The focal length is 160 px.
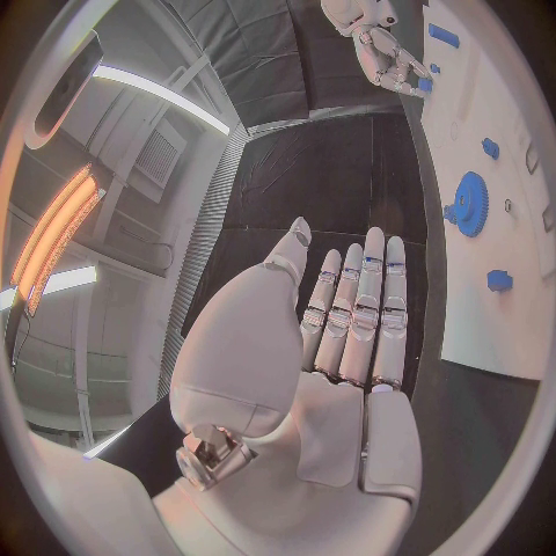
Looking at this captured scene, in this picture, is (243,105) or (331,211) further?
(243,105)

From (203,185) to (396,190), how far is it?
180.1cm

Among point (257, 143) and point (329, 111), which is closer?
point (329, 111)

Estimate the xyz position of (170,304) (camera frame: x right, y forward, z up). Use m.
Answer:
(-1.159, 1.416, -0.199)

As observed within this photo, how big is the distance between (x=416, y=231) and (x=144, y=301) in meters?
2.438

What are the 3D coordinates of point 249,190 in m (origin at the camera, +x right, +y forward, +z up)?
(-0.230, 1.087, 0.540)

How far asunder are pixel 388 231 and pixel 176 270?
1831 mm

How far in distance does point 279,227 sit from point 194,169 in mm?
1730

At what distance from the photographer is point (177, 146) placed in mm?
1728

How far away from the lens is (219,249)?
112.4 centimetres

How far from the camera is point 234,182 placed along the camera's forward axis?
1.198 meters

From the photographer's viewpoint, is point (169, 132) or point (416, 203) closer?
point (416, 203)

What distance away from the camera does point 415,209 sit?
0.570 meters

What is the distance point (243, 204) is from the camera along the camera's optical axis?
1.087m

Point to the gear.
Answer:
(469, 205)

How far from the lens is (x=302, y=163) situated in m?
0.922

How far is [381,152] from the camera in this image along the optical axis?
689mm

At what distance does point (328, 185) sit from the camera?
811mm
